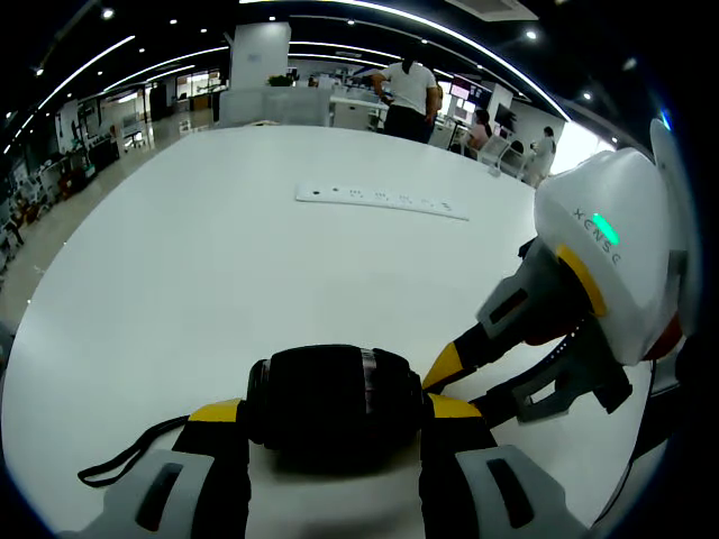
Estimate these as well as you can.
**Distance of the black tape measure at <336, 395> relative to the white table at <203, 271>?**
Approximately 0.20 metres.

**How far is the black tape measure at <336, 395> from me, looking through this camera?**
Approximately 0.07 metres.

**Which is nearest the camera out of the point at <506, 293> and the point at <145, 253>?**
The point at <506, 293>.

**How far back from the lens is the white table at <203, 271>?**
Approximately 0.21 metres.

**What's the camera's distance to the point at <324, 259>?**
Approximately 0.24 metres.

